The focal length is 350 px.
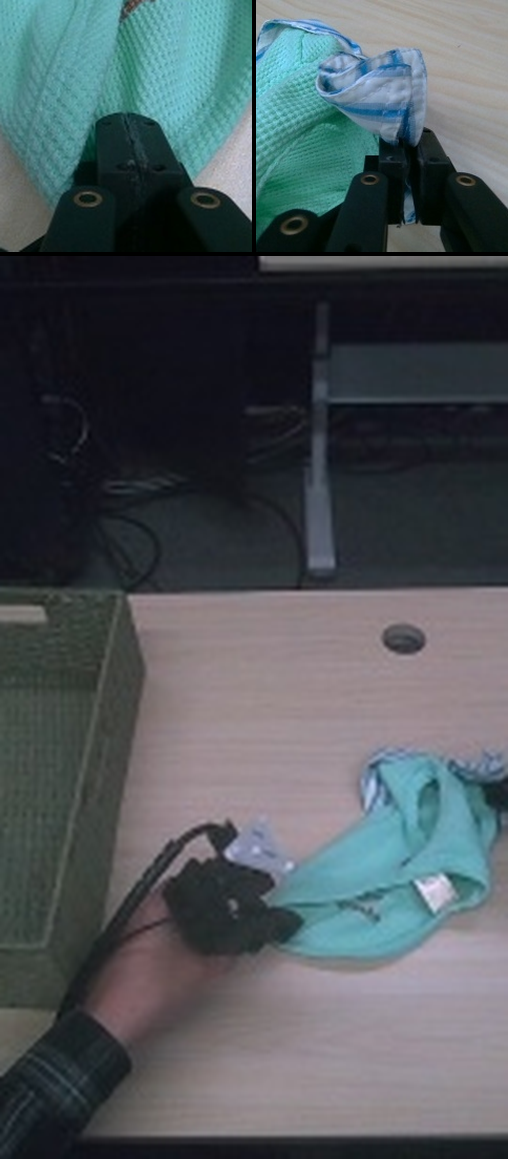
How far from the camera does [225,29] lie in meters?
0.124

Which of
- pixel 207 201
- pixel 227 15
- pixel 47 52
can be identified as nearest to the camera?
pixel 207 201

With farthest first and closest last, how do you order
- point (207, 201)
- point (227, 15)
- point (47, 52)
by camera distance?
point (227, 15) > point (47, 52) > point (207, 201)

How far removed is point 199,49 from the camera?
0.117m

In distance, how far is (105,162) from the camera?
0.260ft

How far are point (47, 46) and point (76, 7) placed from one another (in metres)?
0.017

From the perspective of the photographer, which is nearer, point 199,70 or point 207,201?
point 207,201

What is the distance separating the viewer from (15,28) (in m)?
0.102

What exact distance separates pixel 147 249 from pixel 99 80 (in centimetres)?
4.4

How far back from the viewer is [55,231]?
6.0 cm

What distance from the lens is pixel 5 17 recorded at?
4.07 inches

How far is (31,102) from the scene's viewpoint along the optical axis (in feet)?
0.298

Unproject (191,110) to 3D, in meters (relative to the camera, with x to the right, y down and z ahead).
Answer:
(0.019, -0.005, 0.106)

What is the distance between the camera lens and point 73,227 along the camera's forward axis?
0.062 meters

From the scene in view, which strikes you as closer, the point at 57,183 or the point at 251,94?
the point at 57,183

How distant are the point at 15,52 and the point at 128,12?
37 millimetres

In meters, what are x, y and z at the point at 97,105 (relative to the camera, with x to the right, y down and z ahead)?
(-0.008, -0.006, 0.100)

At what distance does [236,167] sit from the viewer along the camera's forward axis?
0.123 m

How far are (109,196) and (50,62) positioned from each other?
4.3cm

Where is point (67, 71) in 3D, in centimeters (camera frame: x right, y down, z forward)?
(-1.6, -1.4, 9.1)

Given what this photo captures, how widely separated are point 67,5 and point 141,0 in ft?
0.076

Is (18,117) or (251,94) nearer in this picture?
(18,117)
